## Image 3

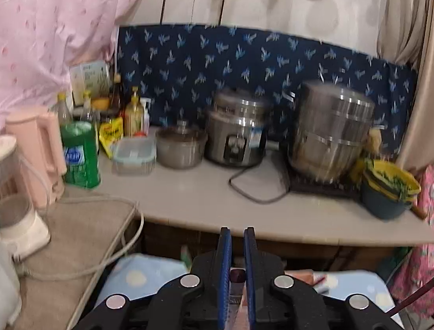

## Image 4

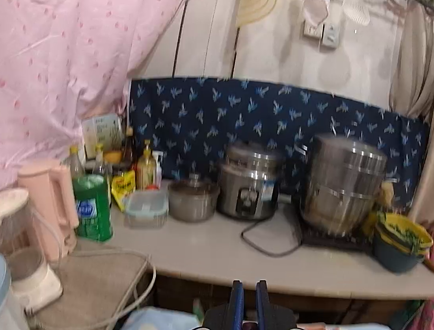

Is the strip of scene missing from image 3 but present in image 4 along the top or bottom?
Top
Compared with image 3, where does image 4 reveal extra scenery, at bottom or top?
Top
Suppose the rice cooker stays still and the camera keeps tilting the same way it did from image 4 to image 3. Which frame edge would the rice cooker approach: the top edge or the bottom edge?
The top edge
